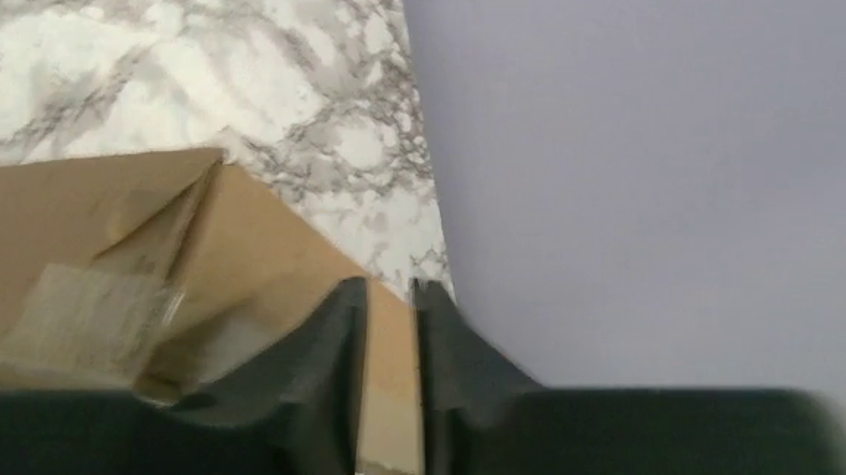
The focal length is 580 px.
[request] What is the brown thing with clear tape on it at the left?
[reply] It is a cardboard box.
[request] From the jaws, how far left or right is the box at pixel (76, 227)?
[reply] About 8 cm left, I think.
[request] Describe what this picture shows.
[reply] Dark gripper fingers are in front of a taped brown cardboard box on a marble-patterned surface, with a plain pale grey-purple area on the right.
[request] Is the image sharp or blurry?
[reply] Somewhat blurry and low in detail.
